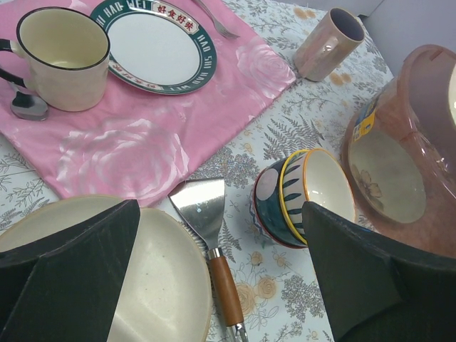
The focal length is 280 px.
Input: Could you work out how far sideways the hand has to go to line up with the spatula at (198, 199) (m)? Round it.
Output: 0.03 metres left
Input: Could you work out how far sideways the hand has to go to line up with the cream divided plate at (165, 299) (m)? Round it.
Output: 0.06 metres left
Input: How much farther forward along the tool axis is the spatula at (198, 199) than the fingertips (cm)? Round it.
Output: 13 centimetres
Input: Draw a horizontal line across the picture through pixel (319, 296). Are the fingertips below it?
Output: no
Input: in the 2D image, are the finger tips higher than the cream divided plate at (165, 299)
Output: yes
